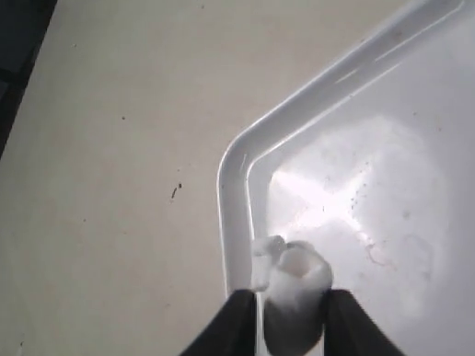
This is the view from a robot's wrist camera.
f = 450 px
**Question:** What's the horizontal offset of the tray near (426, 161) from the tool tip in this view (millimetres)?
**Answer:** 55 mm to the right, approximately.

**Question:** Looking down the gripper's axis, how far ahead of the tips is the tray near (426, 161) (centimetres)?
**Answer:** 7.5 cm along the approach axis.

